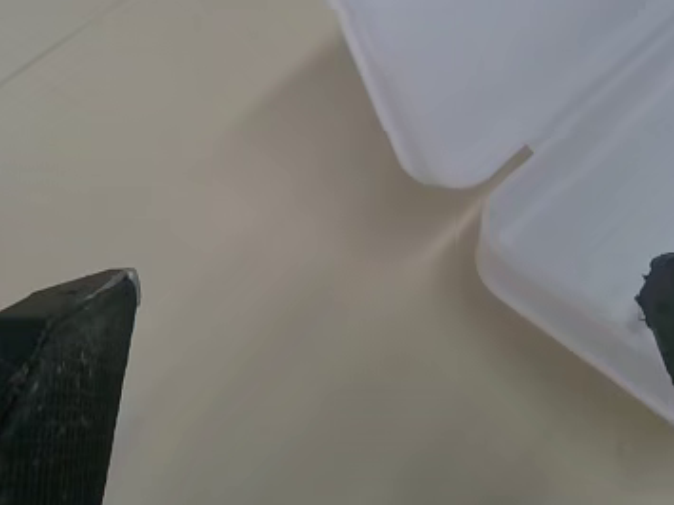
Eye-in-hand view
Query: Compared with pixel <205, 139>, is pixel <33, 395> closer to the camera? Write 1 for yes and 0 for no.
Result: 1
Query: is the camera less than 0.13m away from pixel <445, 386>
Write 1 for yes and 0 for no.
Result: 0
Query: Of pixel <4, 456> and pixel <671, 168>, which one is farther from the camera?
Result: Pixel <671, 168>
